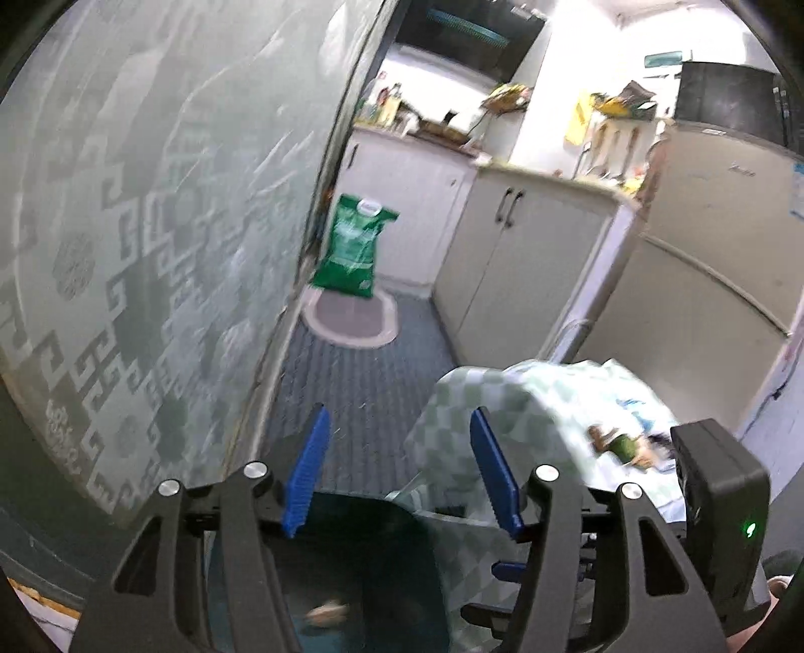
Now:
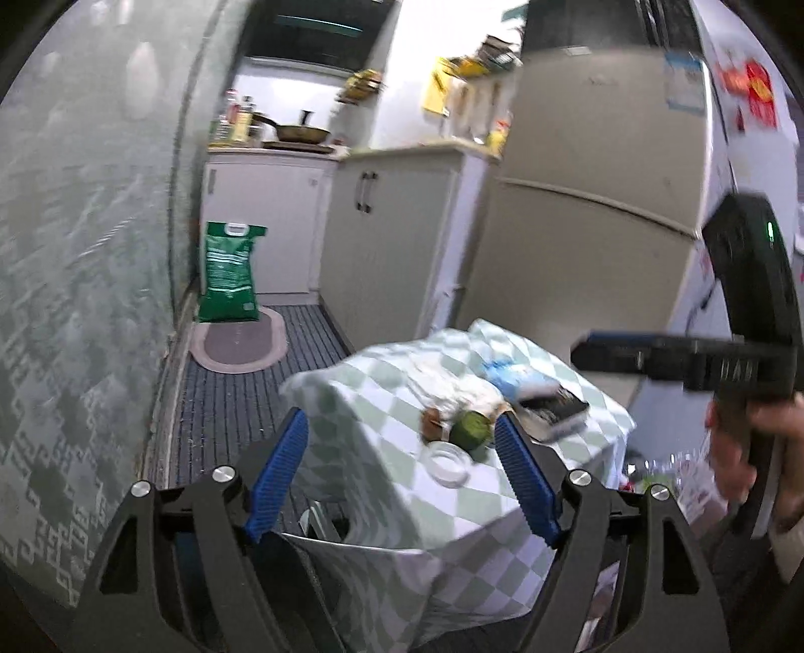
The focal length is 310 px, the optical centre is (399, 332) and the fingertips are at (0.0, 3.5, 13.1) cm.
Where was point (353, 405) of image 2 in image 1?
[551, 409]
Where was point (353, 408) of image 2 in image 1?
[550, 413]
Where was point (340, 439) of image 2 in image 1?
[516, 435]
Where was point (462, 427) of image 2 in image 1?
[621, 447]
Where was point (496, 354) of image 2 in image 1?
[631, 393]
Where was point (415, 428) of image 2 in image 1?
[587, 439]
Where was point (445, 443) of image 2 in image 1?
[611, 456]
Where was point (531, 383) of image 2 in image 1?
[660, 423]
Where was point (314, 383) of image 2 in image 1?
[501, 383]
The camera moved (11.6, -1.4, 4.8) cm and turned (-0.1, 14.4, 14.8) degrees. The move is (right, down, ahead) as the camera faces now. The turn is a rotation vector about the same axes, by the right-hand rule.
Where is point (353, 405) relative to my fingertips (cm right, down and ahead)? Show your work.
Same point in image 1: (551, 409)
Lens distortion: too large to triangulate
Depth ≈ 22.2 cm
Right of the camera = (x - centre x) × depth / focal length = (353 - 399) × 22.2 / 310 = -3.3 cm
Down from the camera = (y - centre y) × depth / focal length = (405 - 332) × 22.2 / 310 = 5.2 cm
Offset = (right, down, depth) - fingertips = (-3.3, 5.2, 22.2) - (0.0, 3.5, 13.1) = (-3.3, 1.7, 9.1) cm
Is that point where the fingertips would close? no
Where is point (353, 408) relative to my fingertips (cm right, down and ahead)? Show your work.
Same point in image 1: (550, 413)
Lens distortion: too large to triangulate
Depth ≈ 21.8 cm
Right of the camera ≈ -3.3 cm
Down from the camera ≈ 5.5 cm
Offset = (right, down, depth) - fingertips = (-3.3, 5.5, 21.8) - (0.0, 3.5, 13.1) = (-3.3, 2.0, 8.7) cm
Is that point where the fingertips would close? no
